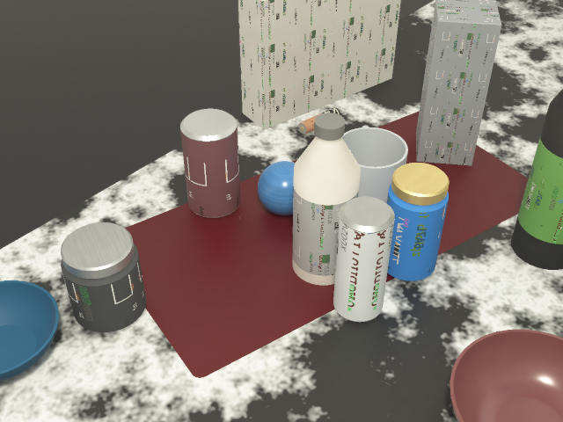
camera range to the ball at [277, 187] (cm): 84.5
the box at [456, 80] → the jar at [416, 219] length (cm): 24.3
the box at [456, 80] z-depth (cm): 89.0
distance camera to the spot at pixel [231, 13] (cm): 323.5
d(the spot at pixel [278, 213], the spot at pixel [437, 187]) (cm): 21.6
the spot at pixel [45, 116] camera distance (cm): 257.6
